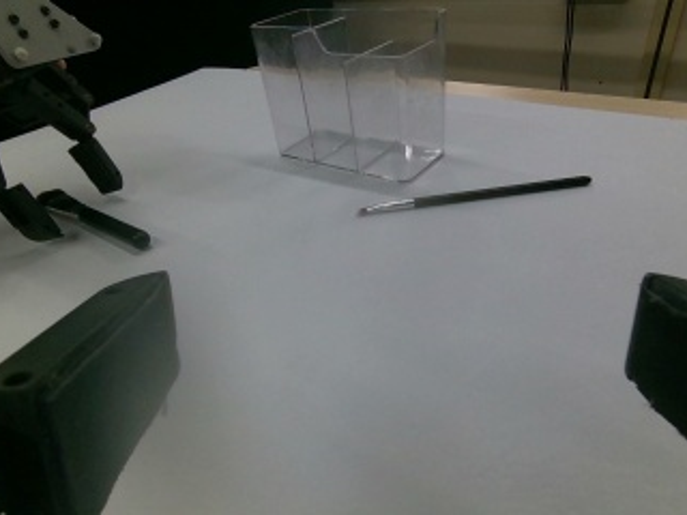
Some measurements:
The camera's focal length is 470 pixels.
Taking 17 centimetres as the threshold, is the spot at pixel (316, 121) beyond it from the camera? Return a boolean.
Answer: true
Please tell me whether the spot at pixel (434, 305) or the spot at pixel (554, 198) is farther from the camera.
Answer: the spot at pixel (554, 198)
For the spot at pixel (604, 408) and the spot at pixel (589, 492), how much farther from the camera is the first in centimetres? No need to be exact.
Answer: 2 centimetres
